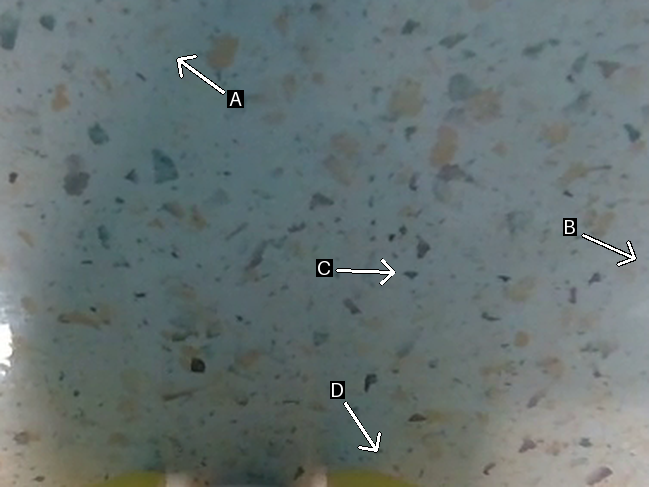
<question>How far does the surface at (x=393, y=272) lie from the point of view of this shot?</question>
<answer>8.1 centimetres</answer>
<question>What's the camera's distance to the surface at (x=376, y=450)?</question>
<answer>9.1 centimetres</answer>
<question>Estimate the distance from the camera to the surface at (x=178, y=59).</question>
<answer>6.8 centimetres</answer>
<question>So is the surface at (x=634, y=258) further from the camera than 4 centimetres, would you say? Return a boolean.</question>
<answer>true</answer>
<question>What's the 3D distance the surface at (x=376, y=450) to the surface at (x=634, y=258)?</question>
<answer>4.0 centimetres</answer>
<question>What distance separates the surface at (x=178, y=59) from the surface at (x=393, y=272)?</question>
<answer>3.5 centimetres</answer>
